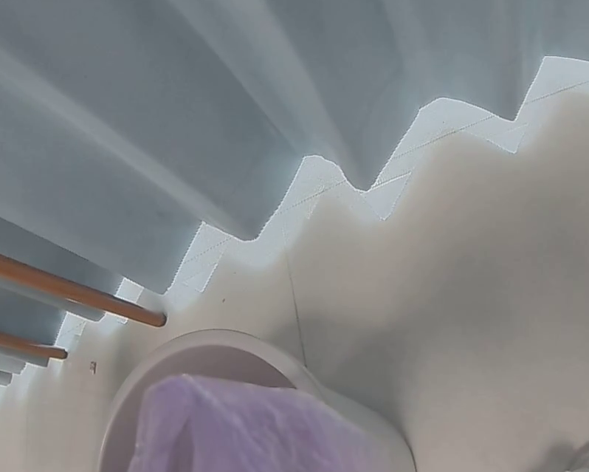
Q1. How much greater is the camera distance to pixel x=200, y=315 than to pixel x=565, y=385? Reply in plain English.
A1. Along the optical axis, pixel x=200, y=315 is offset behind pixel x=565, y=385 by 306 mm.

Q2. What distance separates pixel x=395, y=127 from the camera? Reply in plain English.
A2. From where the picture was taken, pixel x=395, y=127 is about 504 mm away.

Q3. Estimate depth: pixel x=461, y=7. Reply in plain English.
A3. As far as I can tell, pixel x=461, y=7 is 374 mm from the camera.

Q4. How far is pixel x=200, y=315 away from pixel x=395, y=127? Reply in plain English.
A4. Going straight from pixel x=200, y=315 to pixel x=395, y=127 covers 413 mm.

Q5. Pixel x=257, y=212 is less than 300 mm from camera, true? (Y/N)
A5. N

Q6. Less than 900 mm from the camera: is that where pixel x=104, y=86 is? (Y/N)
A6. Y

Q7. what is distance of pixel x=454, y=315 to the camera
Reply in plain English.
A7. The distance from the camera to pixel x=454, y=315 is 408 mm.

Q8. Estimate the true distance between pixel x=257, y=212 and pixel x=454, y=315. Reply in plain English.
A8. The segment joining pixel x=257, y=212 and pixel x=454, y=315 has a length of 302 mm.

